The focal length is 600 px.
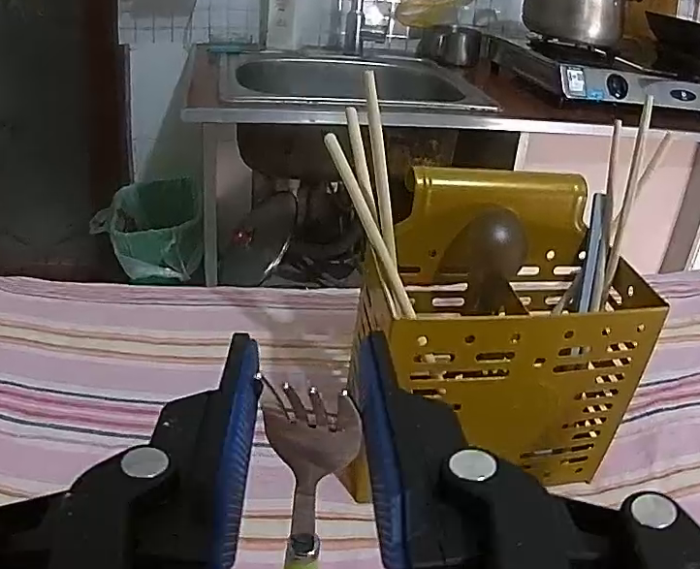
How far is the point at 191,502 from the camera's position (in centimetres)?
7.5

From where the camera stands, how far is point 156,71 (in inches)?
54.23

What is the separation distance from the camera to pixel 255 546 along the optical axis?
0.930 feet

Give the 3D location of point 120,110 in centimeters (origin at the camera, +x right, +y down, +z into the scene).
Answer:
(-59.0, -43.9, 141.7)

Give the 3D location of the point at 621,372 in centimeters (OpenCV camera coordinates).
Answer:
(14.4, 5.0, 29.3)

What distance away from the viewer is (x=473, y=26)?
4.699ft

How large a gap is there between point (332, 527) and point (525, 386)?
0.123 m

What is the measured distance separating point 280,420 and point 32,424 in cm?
26.9

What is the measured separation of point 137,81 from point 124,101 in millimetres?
63

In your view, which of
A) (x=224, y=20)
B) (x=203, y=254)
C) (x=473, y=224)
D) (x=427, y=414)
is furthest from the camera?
(x=224, y=20)

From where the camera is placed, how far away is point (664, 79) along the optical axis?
1.147 m

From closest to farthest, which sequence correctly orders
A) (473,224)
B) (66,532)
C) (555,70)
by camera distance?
(66,532), (473,224), (555,70)

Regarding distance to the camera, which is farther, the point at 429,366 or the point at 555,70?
the point at 555,70

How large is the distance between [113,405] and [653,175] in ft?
4.221

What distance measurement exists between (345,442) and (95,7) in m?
1.483

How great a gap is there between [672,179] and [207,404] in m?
1.452

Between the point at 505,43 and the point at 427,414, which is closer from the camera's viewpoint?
the point at 427,414

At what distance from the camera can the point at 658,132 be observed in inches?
43.71

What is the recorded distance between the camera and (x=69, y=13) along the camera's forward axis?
126.3 cm

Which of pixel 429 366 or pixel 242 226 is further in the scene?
pixel 242 226

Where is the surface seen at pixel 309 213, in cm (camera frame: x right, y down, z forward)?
(-9.9, -17.5, 147.8)

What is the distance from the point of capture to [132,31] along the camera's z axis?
4.313 ft

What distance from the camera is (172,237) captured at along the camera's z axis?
1.204 m
